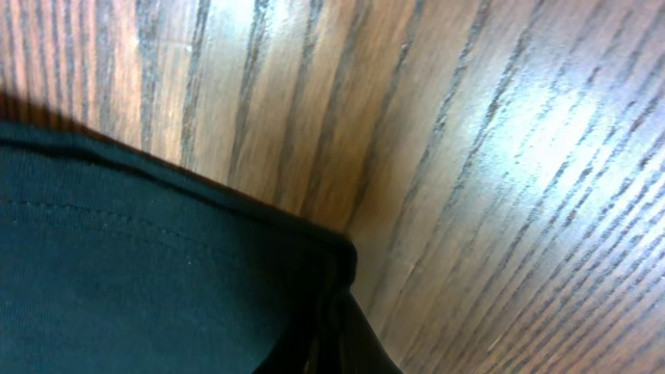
Tell me the distance from the camera to point 432,92.
[A] 7.1 centimetres [B] 3.7 centimetres
-> A
Tell me the distance from the camera to point 373,62.
[A] 6.9 centimetres [B] 12.7 centimetres [C] 3.8 centimetres [D] 23.4 centimetres
-> A
Tell me the distance from the camera to point 633,229.
[A] 4.9 centimetres [B] 3.0 centimetres [C] 7.9 centimetres
-> C
Tell me the distance from the camera to point 402,213.
[A] 8.3 centimetres [B] 13.9 centimetres
-> A
Tell me the distance from the camera to point 572,342.
[A] 2.3 centimetres [B] 4.7 centimetres [C] 1.1 centimetres [D] 9.5 centimetres
-> D
Tell me the distance from the camera to point 159,139.
[A] 8.1 centimetres [B] 3.9 centimetres
-> A
What's the distance to point 435,90 from the camera position?
[A] 3.8 centimetres [B] 13.1 centimetres [C] 2.0 centimetres [D] 7.0 centimetres
-> D
